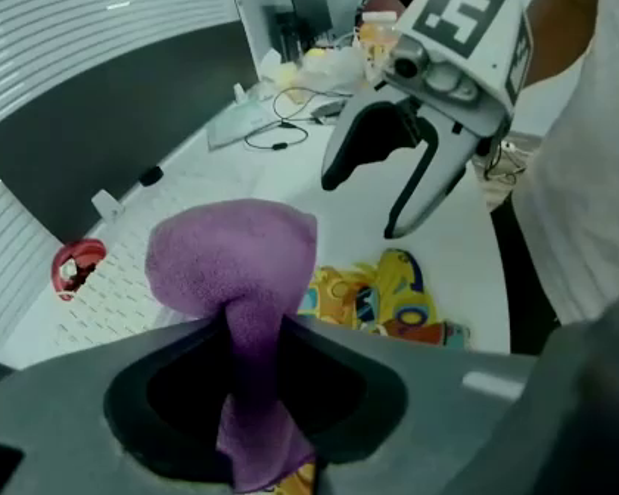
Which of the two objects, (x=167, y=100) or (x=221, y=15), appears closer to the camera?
(x=167, y=100)

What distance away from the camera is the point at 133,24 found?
0.23m

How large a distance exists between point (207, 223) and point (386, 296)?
178 millimetres

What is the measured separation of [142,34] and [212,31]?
0.22 meters

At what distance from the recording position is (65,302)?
0.19 m

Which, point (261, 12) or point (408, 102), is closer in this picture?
point (408, 102)

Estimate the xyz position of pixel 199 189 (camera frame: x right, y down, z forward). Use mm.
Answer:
(-154, -81, 281)

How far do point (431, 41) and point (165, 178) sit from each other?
1.509ft

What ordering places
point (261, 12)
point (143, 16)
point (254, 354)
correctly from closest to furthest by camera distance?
1. point (254, 354)
2. point (143, 16)
3. point (261, 12)

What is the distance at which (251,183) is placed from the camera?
30.8cm

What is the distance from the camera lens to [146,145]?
340 millimetres

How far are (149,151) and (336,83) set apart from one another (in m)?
0.49

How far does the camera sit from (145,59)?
0.851 ft

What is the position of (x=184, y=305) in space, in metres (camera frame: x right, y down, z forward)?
(-0.056, 0.029, 0.093)

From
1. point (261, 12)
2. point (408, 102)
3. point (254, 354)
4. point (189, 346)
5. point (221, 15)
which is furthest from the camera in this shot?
point (261, 12)

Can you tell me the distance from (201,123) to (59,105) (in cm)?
35.1

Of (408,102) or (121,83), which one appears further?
(121,83)

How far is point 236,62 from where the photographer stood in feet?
1.73

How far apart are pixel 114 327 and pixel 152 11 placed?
0.65 meters

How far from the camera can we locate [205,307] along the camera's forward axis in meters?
0.09

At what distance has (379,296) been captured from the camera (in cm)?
21.4

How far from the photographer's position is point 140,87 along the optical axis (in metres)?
0.28

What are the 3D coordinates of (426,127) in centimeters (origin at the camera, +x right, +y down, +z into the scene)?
(9.5, -8.7, 15.4)
